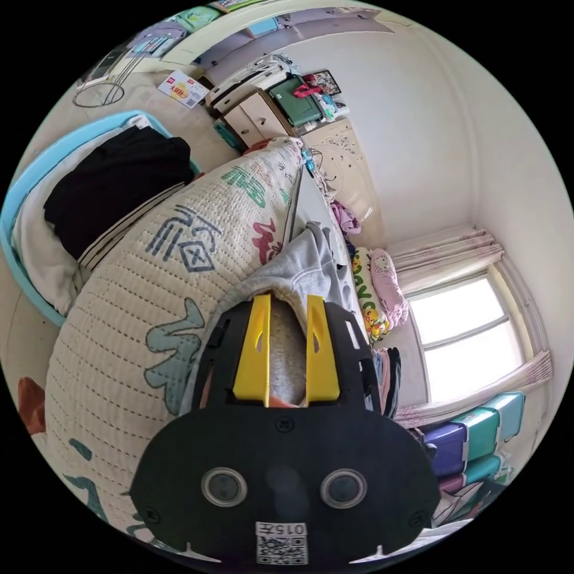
the surface at (254, 364) depth value: 7 centimetres
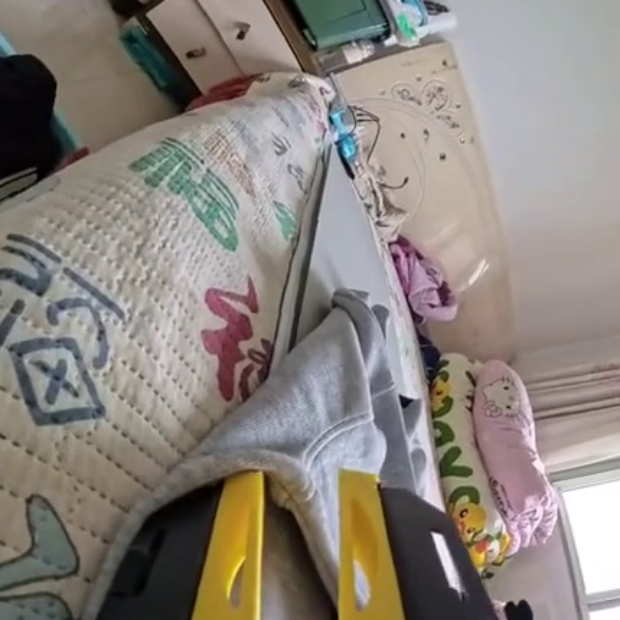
the surface at (453, 408) depth value: 171 centimetres
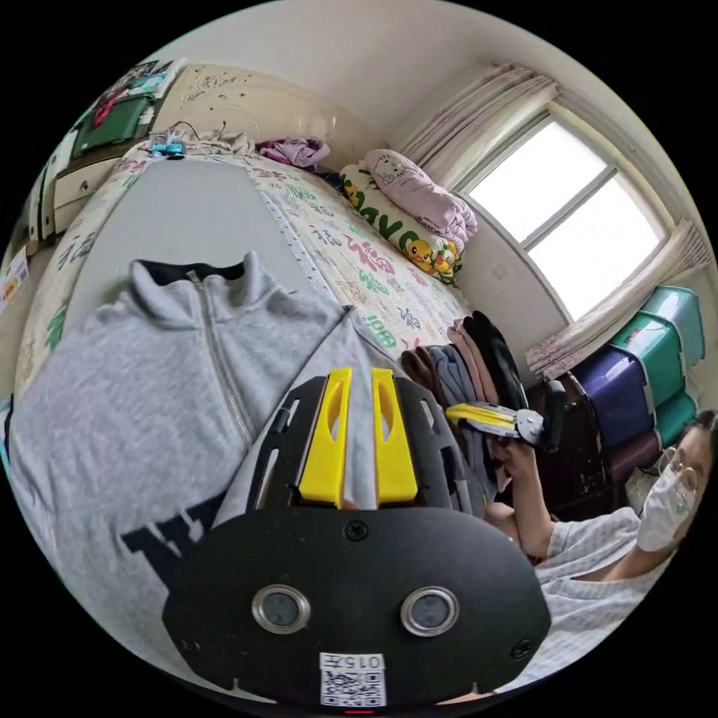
the surface at (252, 343) depth value: 26 centimetres
